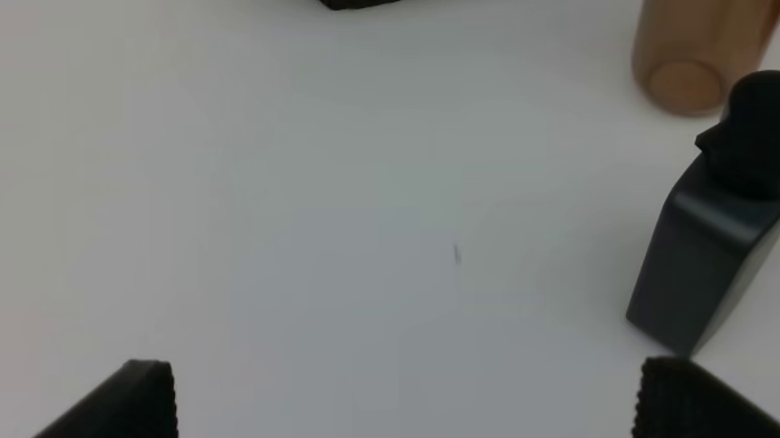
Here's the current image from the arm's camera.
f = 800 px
In the photo, does the cup @ x=713, y=1 appear to the left of the hand?
No.
How much higher or lower than the tool line is the cup @ x=713, y=1, as seen by the wrist camera?
0.012 meters up in the tool frame.
Robot self-check: advance 0.15 meters in gripper direction; still short of the cup @ x=713, y=1?
Yes.
What distance lies between the pump bottle @ x=720, y=251 and the tips of the gripper?
0.197 meters in a straight line.
